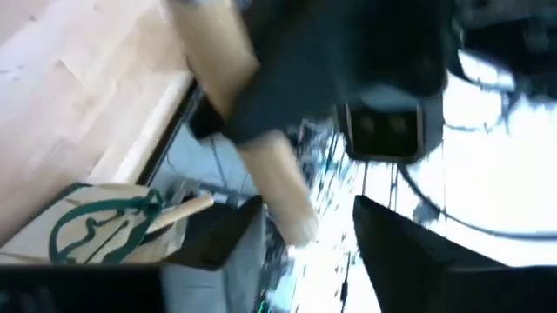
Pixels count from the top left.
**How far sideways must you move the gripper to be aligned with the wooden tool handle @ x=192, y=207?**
For the wooden tool handle @ x=192, y=207: 5.0 inches left.

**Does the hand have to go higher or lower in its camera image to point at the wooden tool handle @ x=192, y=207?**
Down.

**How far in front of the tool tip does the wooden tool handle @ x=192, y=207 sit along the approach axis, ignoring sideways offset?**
Something like 9.2 inches.

